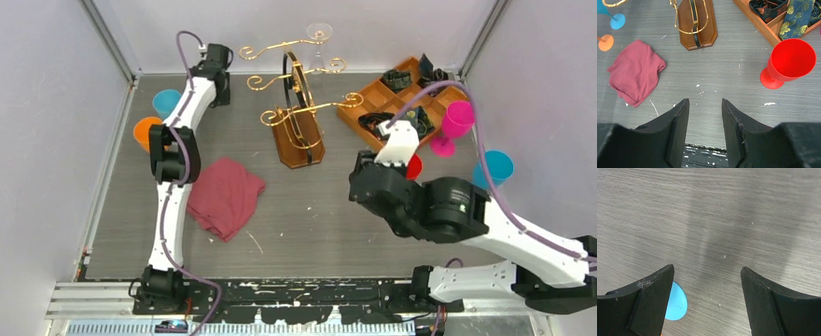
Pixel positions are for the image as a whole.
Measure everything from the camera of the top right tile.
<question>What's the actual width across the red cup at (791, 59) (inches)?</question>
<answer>Roughly 3 in.</answer>
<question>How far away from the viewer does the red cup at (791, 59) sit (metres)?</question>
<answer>Roughly 0.33 m.</answer>
